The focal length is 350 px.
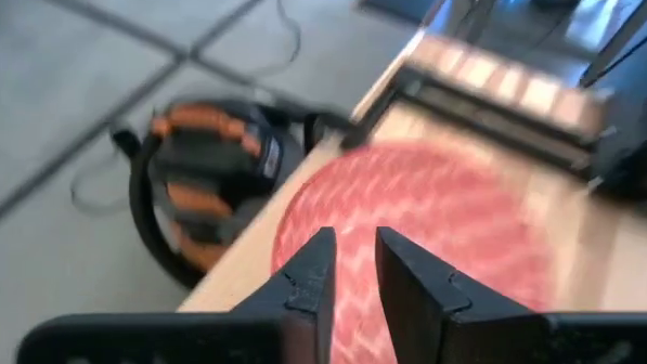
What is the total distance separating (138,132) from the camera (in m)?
1.021

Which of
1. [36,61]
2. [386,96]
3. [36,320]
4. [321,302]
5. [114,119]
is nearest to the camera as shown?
[321,302]

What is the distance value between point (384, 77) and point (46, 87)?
204.4 centimetres

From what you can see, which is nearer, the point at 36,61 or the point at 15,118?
the point at 15,118

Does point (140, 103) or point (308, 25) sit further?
point (308, 25)

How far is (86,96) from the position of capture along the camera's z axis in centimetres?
180.5

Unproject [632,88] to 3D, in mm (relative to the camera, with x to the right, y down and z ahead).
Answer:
(489, -149, 552)

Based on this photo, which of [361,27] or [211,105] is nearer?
[211,105]

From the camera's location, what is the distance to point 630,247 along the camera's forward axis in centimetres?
44.5

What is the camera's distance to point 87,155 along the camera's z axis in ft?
5.240

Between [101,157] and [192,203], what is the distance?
974 mm

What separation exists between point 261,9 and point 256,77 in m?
0.665

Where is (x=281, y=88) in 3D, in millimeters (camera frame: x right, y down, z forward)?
(-220, -487, 1822)

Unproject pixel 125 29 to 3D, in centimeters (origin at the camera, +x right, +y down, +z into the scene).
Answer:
(-121.3, -93.1, 212.1)

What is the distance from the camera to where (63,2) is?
2.291 m

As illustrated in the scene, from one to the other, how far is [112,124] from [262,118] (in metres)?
1.113

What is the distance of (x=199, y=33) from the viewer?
2.101 metres

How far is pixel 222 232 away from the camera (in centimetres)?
91.9

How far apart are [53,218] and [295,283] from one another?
174.9 centimetres

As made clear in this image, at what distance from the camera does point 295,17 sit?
7.178 feet

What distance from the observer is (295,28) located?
6.959 ft

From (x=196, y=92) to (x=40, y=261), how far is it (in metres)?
1.006

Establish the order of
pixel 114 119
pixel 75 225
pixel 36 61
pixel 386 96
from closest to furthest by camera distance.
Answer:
pixel 386 96
pixel 75 225
pixel 114 119
pixel 36 61
